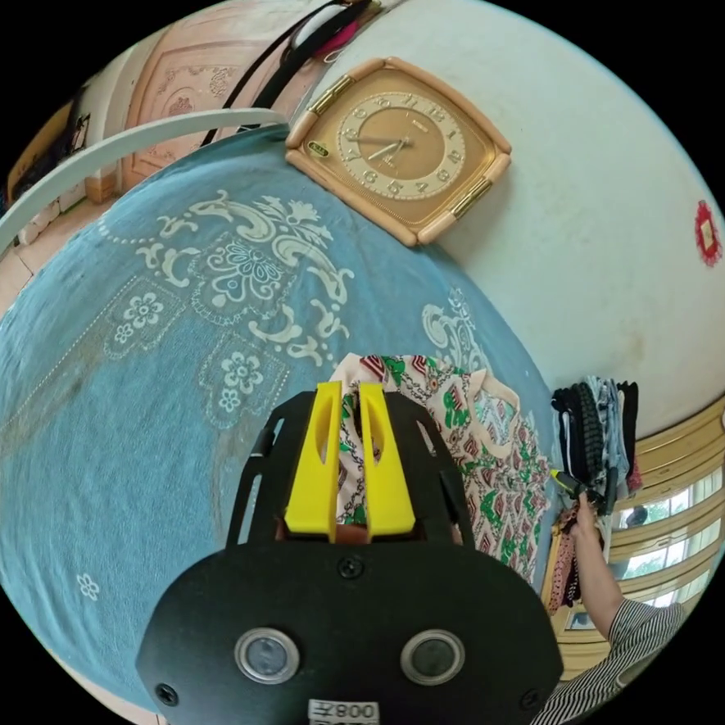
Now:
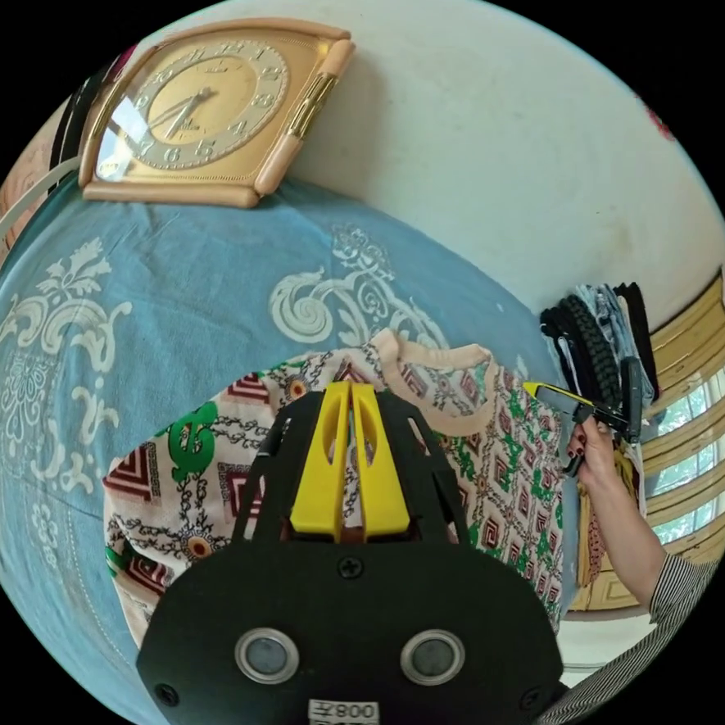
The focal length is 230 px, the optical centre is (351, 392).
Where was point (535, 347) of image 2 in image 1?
[544, 413]
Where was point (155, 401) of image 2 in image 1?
[371, 336]
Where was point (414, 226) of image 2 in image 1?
[488, 297]
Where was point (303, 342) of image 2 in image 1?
[435, 344]
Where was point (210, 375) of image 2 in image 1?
[397, 339]
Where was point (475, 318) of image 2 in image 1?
[511, 373]
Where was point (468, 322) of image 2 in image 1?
[506, 373]
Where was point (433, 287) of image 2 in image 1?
[492, 344]
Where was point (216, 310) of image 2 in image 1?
[399, 305]
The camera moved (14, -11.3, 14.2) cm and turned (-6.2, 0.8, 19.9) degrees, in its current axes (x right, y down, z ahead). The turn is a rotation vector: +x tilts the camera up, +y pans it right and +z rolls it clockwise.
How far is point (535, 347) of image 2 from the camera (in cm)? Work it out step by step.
Match in image 1: (544, 413)
Lens distortion: too large to triangulate
Estimated depth ≈ 51.8 cm
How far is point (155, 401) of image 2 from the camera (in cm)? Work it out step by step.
Match in image 1: (371, 336)
Lens distortion: too large to triangulate
Estimated depth ≈ 13.8 cm
